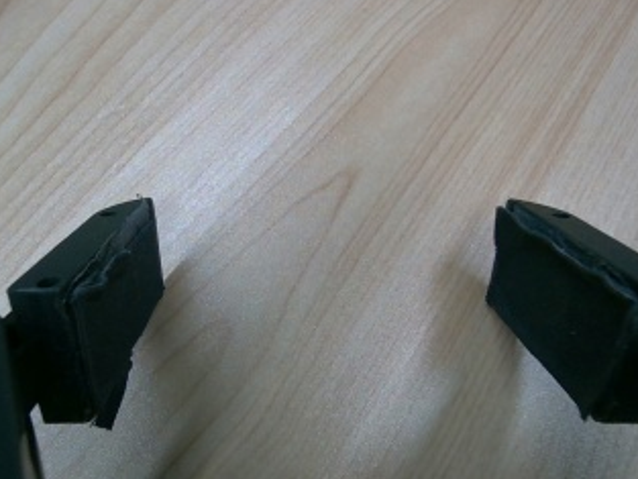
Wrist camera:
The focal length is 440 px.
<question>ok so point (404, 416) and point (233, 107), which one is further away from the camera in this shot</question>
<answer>Point (233, 107)</answer>
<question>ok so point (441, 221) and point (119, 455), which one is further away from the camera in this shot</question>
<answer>Point (441, 221)</answer>
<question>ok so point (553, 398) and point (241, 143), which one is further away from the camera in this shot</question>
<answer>Point (241, 143)</answer>
